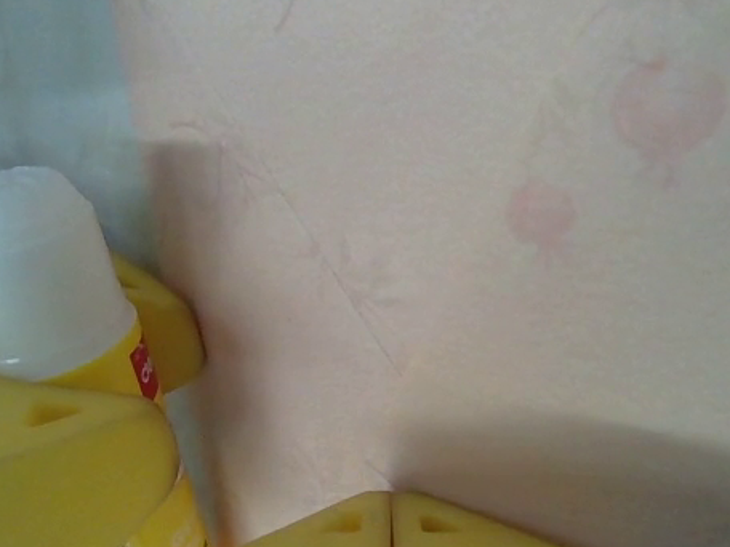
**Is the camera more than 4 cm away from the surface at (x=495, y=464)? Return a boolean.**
true

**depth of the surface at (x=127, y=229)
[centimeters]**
about 12.3 cm

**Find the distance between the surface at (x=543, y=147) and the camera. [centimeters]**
about 6.2 cm

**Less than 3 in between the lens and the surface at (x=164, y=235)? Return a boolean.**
false

